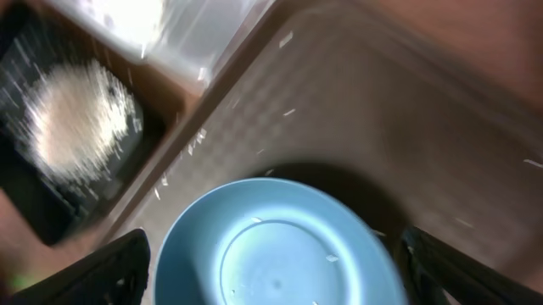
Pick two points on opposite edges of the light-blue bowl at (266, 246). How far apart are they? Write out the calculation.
Actual size ≈ 17.9 cm
Opposite edges: (164, 241), (378, 241)
Apparent size = 378 − 164 = 214 px
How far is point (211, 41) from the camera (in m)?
0.289
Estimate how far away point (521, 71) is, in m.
0.221
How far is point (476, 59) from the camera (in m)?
0.229
